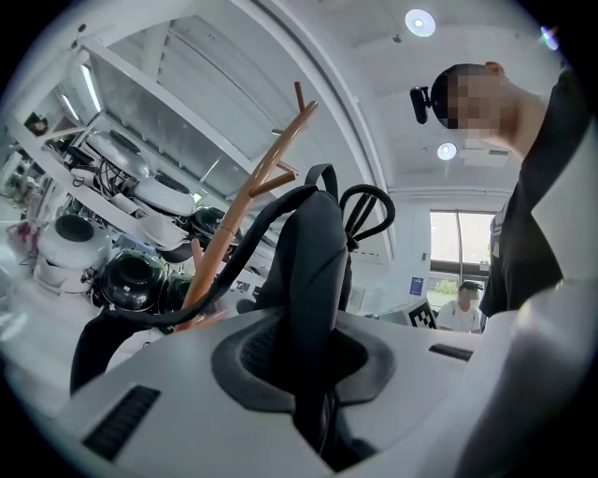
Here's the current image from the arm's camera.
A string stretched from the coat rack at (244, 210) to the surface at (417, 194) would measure 5.38 m.
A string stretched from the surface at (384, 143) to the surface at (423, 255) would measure 3.38 m.
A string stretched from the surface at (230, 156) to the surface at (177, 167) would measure 0.65 m.
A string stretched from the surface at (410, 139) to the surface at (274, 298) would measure 5.08 m.
